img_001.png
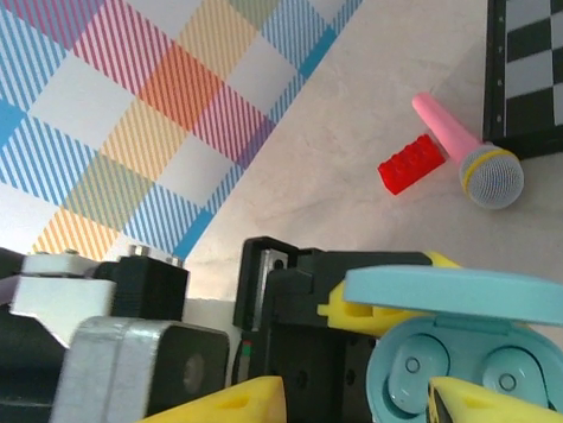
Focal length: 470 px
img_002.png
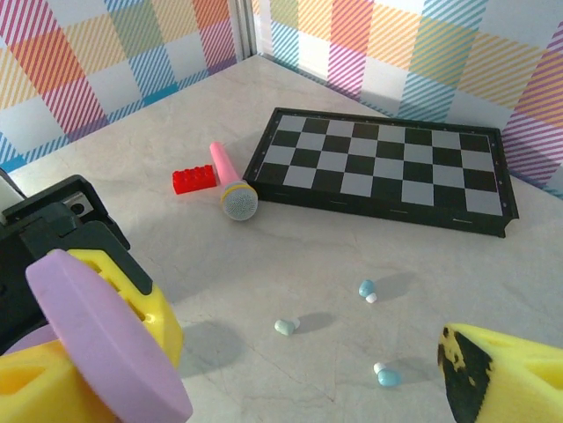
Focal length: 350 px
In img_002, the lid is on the left.
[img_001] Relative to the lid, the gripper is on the left.
